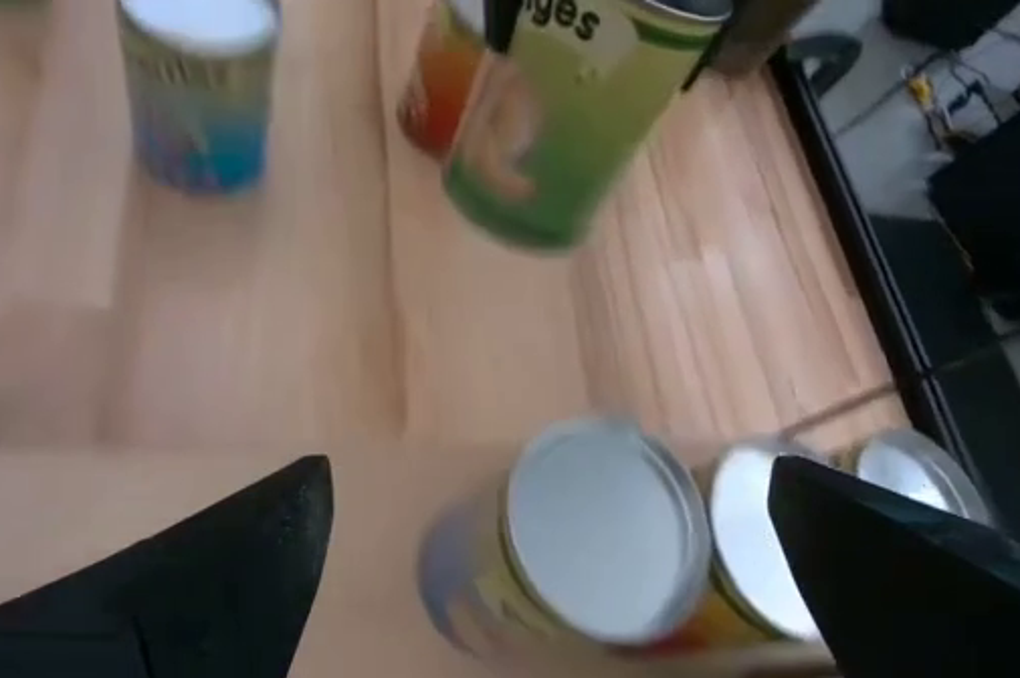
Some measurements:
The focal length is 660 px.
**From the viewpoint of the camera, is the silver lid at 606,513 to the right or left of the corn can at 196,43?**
Right.

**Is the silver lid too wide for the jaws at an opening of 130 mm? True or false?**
False.

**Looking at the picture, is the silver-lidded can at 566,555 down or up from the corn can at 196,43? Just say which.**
Down.

